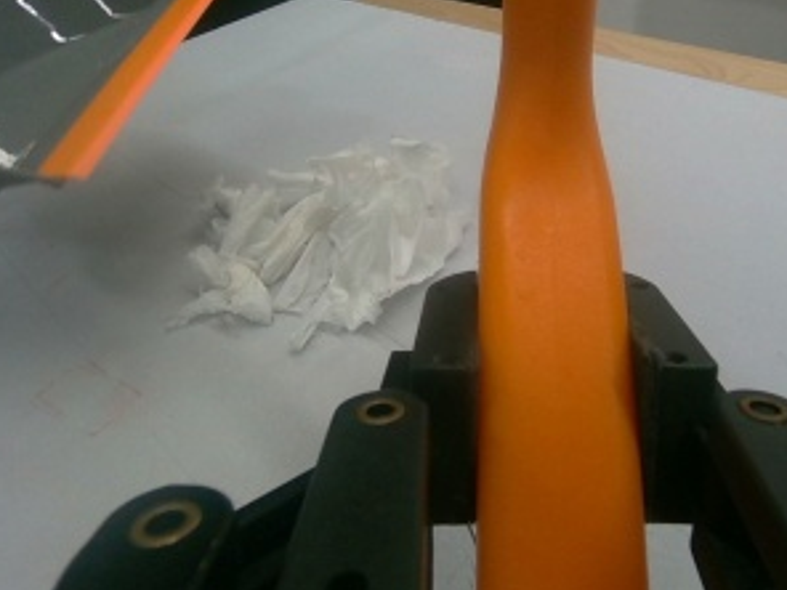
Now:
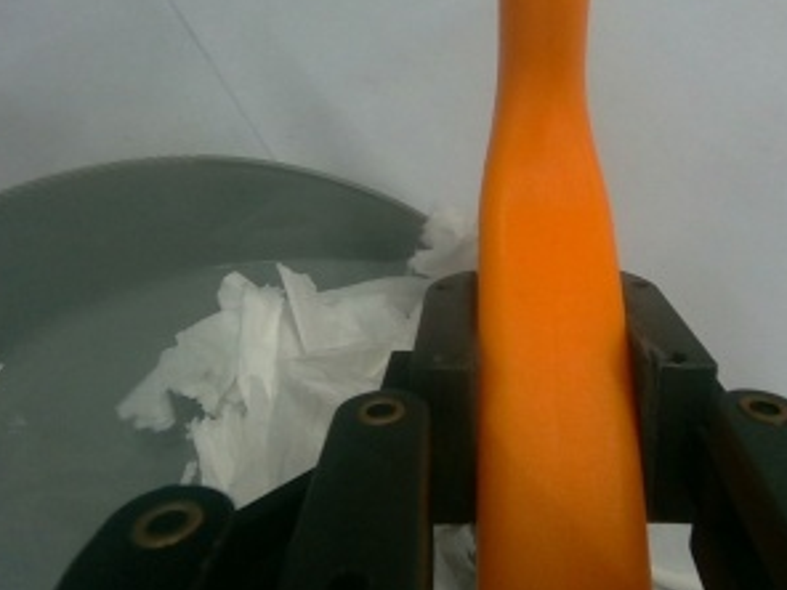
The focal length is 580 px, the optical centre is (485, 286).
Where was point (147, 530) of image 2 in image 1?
on the gripper
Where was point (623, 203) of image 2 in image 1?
[306, 135]
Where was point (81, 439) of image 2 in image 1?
[28, 261]
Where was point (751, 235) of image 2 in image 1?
[366, 133]
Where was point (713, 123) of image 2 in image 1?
[356, 101]
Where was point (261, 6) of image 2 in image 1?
hidden
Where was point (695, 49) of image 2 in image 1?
[352, 78]
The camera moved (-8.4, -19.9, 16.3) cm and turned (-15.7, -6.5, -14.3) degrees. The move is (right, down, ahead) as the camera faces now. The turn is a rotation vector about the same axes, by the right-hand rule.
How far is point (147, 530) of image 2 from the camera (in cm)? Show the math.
Match in image 1: it moves with the camera, so can't triangulate
Depth by eye ≈ 5.6 cm
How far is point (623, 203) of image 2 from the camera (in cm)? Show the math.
Match in image 1: (306, 135)
Lens distortion: small
With the camera's turn undone = (306, 135) rotated by (15.7, 6.5, 14.3) degrees = (425, -82)
Disparity in y = -82 − 203 = -285 px
Pixels from centre = -82 − 286 = -368 px
Depth = (focal length × move down − pixels from centre × move ahead) / disparity = (580 × (-19.9) − (-368) × 16.3) / (-285) = (-11542 − (-5998.4)) / (-285) = -5543.6 / (-285) = 19.5 cm
